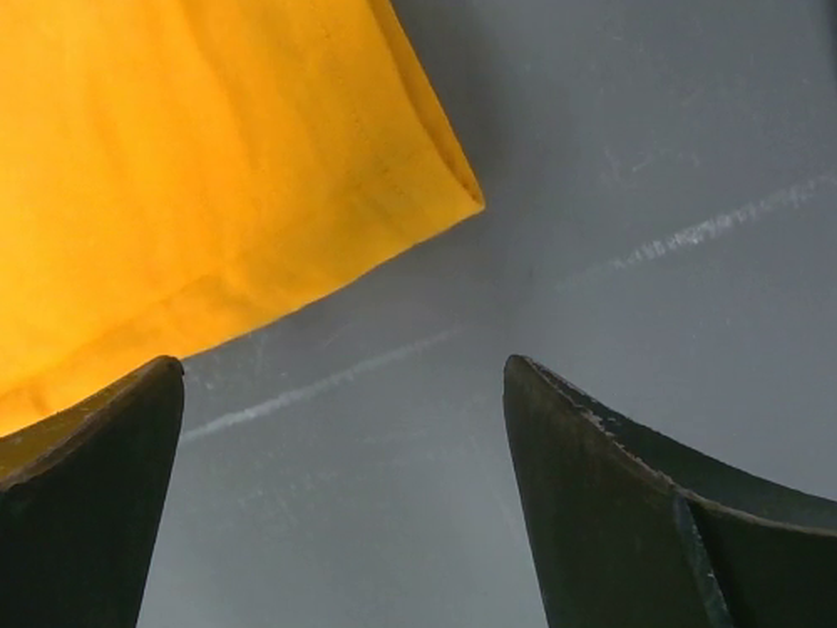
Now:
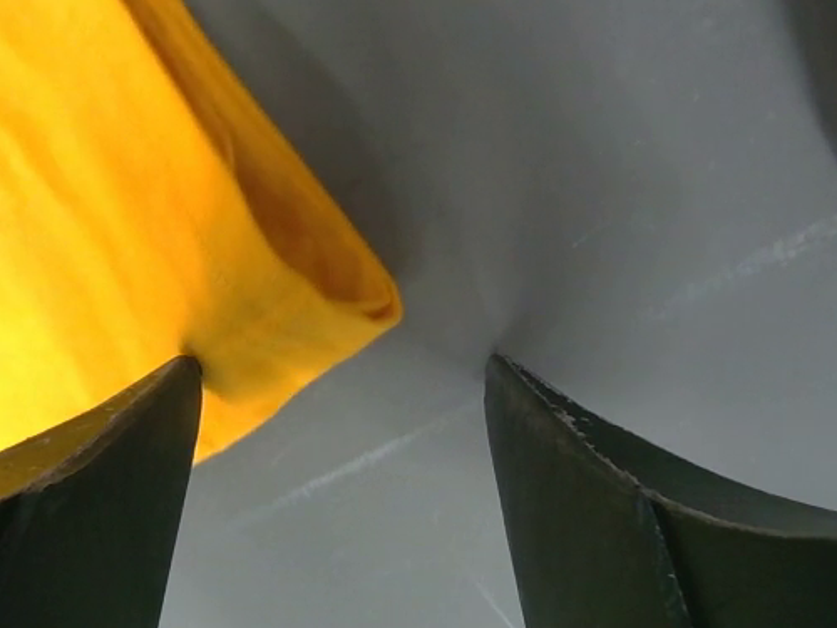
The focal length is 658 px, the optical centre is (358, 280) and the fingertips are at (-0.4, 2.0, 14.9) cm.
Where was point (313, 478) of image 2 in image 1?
[358, 362]
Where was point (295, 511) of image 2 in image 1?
[335, 393]
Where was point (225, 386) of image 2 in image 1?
[320, 246]
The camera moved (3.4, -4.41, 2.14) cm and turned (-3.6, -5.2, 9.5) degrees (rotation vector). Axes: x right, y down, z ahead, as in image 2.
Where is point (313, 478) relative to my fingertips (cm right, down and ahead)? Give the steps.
In image 1: (358, 362)
Lens distortion: small
Corrected for the turn = (358, 362) rotated by (3.6, 5.2, -9.5) degrees = (428, 315)
Shift in y = 315 - 478 = -163 px
Pixels from centre = 315 - 280 = 35 px
Depth = (focal length * move down - pixels from centre * move ahead) / shift = (658 * (-4.41) - 35 * 2.14) / (-163) = (-2901.78 - 74.9) / (-163) = -2976.68 / (-163) = 18.3 cm
Right of the camera = (x - centre x) * depth / focal length = (313 - 358) * 18.3 / 658 = -1.3 cm
Down from the camera = (y - centre y) * depth / focal length = (478 - 280) * 18.3 / 658 = 5.5 cm
Offset = (right, down, depth) - fingertips = (-1.3, 5.5, 18.3) - (-0.4, 2.0, 14.9) = (-0.9, 3.5, 3.4) cm
Would the fingertips close on that exact spot? no
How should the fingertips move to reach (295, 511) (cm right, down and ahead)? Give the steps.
In image 1: (335, 393)
Lens distortion: small
Corrected for the turn = (335, 393) rotated by (3.6, 5.2, -9.5) degrees = (410, 348)
Shift in y = 348 - 511 = -163 px
Pixels from centre = 348 - 280 = 68 px
Depth = (focal length * move down - pixels from centre * move ahead) / shift = (658 * (-4.41) - 68 * 2.14) / (-163) = (-2901.78 - 145.52) / (-163) = -3047.3 / (-163) = 18.7 cm
Right of the camera = (x - centre x) * depth / focal length = (295 - 358) * 18.7 / 658 = -1.8 cm
Down from the camera = (y - centre y) * depth / focal length = (511 - 280) * 18.7 / 658 = 6.6 cm
Offset = (right, down, depth) - fingertips = (-1.8, 6.6, 18.7) - (-0.4, 2.0, 14.9) = (-1.4, 4.6, 3.8) cm
Would the fingertips close on that exact spot? no
